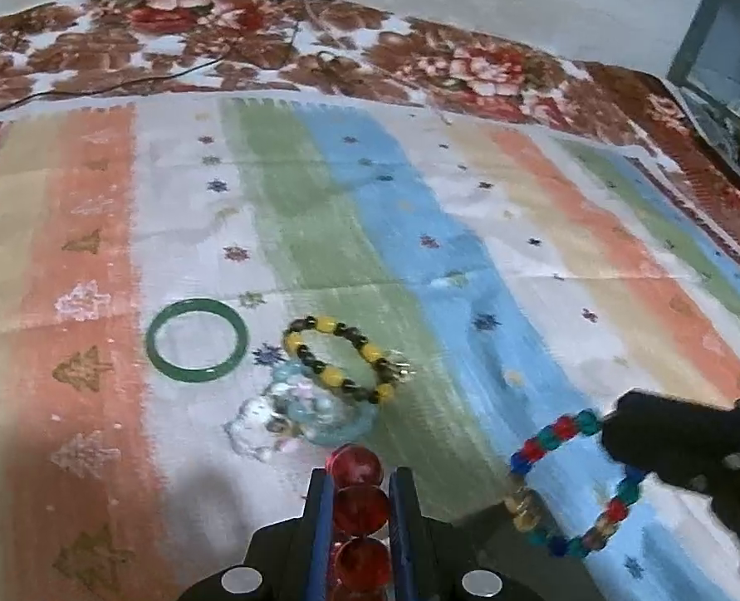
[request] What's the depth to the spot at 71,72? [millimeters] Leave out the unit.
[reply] 647
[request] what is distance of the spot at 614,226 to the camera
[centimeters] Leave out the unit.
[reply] 68.1
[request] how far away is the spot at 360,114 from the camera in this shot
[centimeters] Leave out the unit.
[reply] 73.3
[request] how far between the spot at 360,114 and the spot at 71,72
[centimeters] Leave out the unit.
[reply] 46.4
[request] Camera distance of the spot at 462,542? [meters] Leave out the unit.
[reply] 0.087
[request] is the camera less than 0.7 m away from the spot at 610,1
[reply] no
